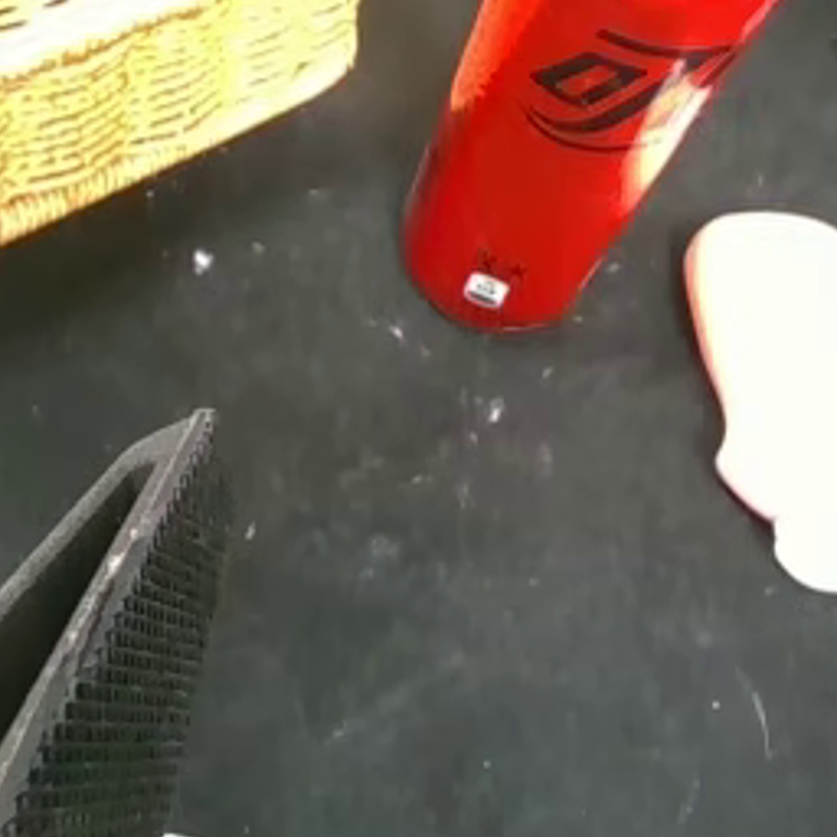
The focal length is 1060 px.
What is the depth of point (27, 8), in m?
0.283
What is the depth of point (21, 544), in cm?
24.6
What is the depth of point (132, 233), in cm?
28.2
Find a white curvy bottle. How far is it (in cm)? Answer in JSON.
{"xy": [769, 259], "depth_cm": 31.9}
